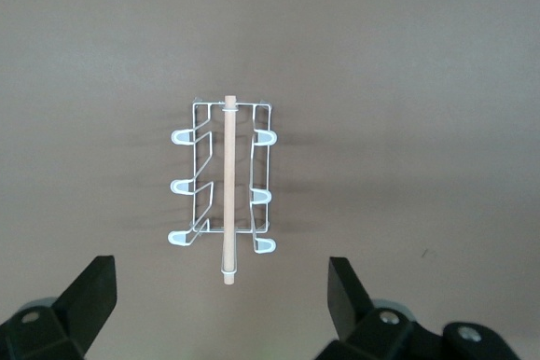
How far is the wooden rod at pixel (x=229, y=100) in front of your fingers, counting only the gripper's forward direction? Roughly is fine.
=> 29 cm
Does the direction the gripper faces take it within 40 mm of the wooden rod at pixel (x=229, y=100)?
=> Nope
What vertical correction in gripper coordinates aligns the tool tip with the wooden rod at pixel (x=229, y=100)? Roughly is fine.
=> Up by 9 cm
